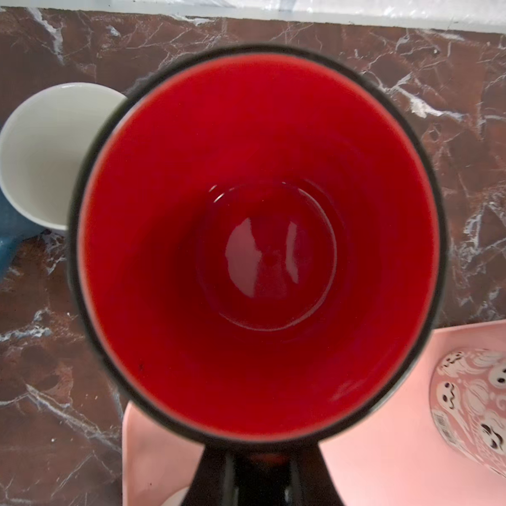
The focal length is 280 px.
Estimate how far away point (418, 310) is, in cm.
6.9
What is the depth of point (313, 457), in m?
0.068
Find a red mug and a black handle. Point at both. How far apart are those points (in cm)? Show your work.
Red mug: pixel (257, 245), depth ≈ 14.2 cm
Black handle: pixel (235, 478), depth ≈ 6.2 cm
Gap across the image ≈ 4.9 cm
Depth gap = 14.2 − 6.2 = 8.0 cm
Straight-line distance = √(gap across the image² + depth gap²) = √(4.9² + 8.0²) = 9.4 cm
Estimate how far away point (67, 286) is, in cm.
22.9
